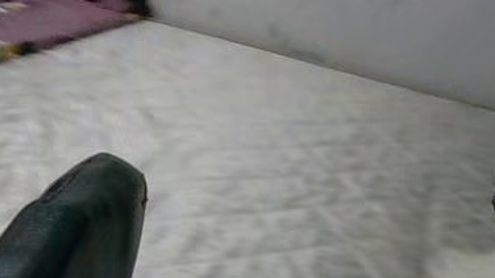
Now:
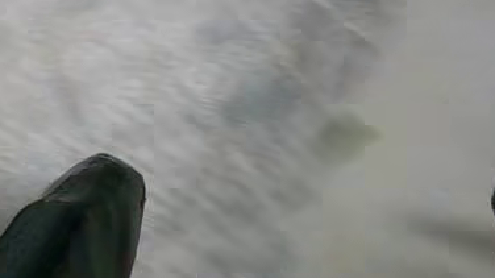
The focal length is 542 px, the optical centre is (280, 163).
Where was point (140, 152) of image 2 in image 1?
out of view
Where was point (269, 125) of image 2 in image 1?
out of view
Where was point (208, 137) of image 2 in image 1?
out of view
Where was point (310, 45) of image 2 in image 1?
out of view
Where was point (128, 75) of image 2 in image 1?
out of view
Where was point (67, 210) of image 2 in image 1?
on the gripper
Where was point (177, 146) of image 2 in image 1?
out of view
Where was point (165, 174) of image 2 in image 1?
out of view
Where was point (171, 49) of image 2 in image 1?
out of view
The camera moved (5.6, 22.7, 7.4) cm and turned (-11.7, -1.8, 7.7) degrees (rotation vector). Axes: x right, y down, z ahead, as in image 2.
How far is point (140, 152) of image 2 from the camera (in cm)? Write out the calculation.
Same point in image 1: out of view, so can't triangulate
Estimated depth ≈ 41.1 cm
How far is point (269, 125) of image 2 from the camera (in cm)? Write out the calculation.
Same point in image 1: out of view, so can't triangulate
Estimated depth ≈ 44.1 cm
